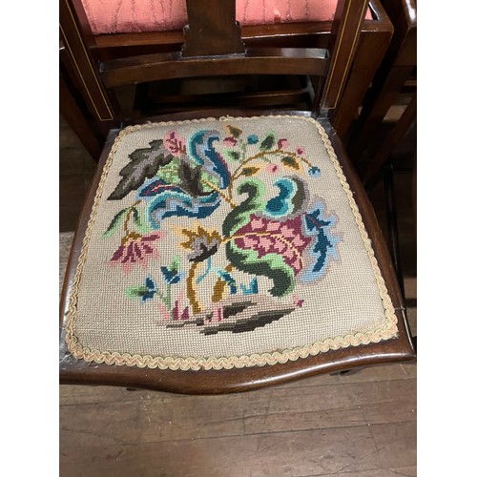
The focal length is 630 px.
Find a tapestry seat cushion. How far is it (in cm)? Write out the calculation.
Position in the image: (223, 251)
Opposite edges: (80, 259), (369, 242)
Size in the image = √((369 - 80)² + (259 - 242)²) = 289 px
Actual size ≈ 41.0 cm
Distance = focal length · actual size / size in the image = 630 · 41.0 / 289 = 89.4 cm
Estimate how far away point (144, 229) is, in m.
0.914
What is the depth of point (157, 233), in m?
0.911
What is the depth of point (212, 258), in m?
0.890
